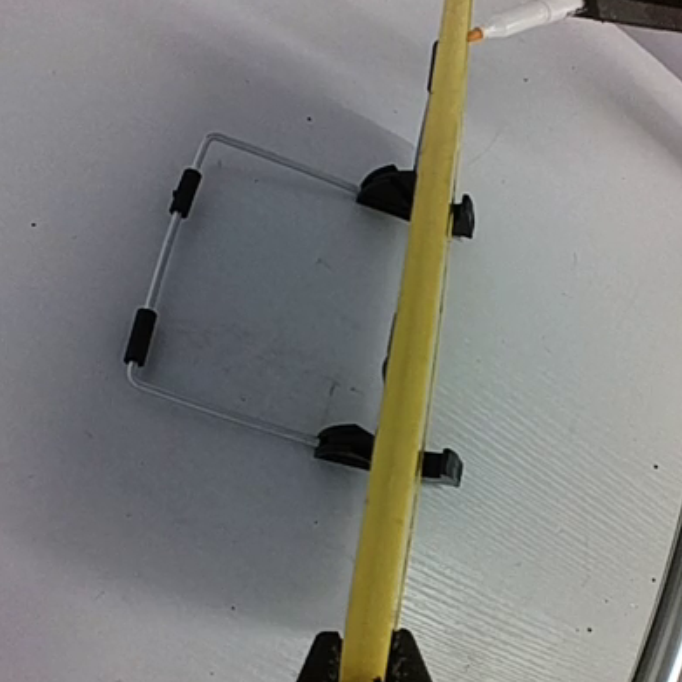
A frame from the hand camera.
Prompt: Counting pixel columns from the left edge, does the marker @ [548, 9] come before the middle column?
Response: no

Prompt: Someone faces the lens and wants the marker @ [548, 9]. Starting from the yellow strip @ [402, 436], which way should they reach, their right or left?
Response: left

